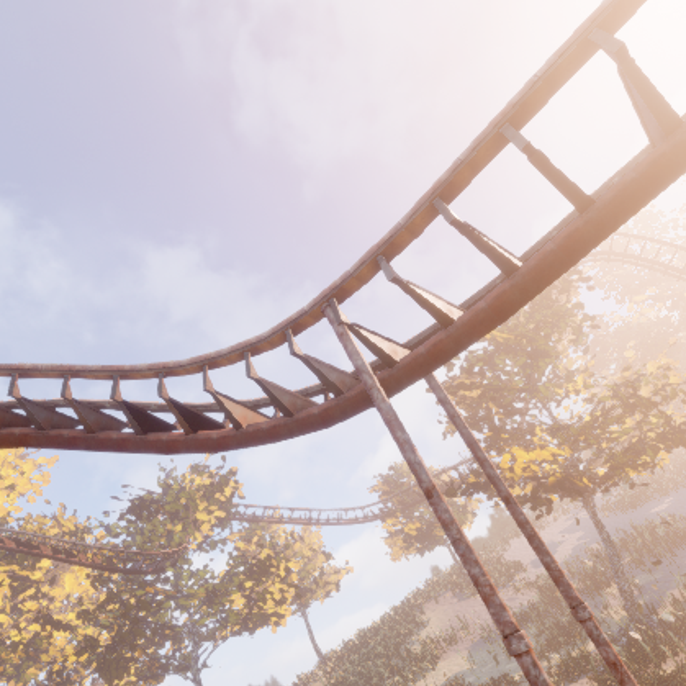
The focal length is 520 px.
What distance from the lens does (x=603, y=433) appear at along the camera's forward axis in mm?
23771

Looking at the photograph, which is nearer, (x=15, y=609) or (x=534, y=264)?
(x=534, y=264)

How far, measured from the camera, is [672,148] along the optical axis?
17.4 feet

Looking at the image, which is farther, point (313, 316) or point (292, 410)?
point (292, 410)

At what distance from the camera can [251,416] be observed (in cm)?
803

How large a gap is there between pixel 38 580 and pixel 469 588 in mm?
35691

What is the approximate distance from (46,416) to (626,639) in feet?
82.7

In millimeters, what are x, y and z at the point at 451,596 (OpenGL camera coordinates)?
(9156, -22245, -45875)

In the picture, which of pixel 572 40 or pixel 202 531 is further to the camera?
pixel 202 531

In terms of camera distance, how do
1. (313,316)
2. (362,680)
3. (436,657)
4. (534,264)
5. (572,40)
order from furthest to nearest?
(362,680) → (436,657) → (313,316) → (534,264) → (572,40)

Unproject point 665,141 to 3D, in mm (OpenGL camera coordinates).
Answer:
(2945, 1846, -5378)

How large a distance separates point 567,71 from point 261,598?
3349cm

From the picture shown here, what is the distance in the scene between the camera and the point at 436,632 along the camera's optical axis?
37.0 m

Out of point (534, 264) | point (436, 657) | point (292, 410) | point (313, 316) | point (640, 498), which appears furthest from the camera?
point (640, 498)

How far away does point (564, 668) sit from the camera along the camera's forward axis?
2394cm

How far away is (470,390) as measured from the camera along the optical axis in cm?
2652

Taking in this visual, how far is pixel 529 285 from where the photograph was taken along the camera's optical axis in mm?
5919

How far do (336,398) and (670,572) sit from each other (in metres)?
29.0

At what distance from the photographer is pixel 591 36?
5022 mm

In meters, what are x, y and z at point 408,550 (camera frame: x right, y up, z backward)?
(5.81, -19.41, -48.57)

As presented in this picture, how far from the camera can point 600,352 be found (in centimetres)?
6678

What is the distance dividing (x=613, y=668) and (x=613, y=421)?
18466 mm

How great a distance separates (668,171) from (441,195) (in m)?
2.01
